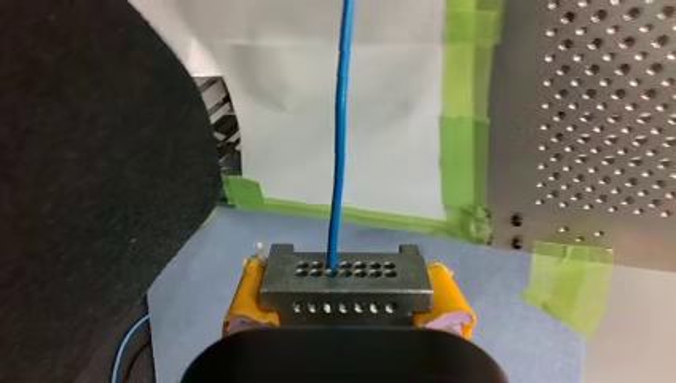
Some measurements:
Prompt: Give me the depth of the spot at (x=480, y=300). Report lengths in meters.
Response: Around 0.650 meters.

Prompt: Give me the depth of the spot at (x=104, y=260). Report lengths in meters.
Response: Around 0.492 meters.

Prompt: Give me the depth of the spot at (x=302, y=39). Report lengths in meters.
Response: Around 0.469 meters.

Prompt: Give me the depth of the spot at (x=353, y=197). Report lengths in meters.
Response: Around 0.556 meters.

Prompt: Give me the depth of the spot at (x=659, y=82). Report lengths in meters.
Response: Around 0.350 meters.

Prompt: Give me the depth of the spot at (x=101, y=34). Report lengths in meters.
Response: Around 0.484 meters.

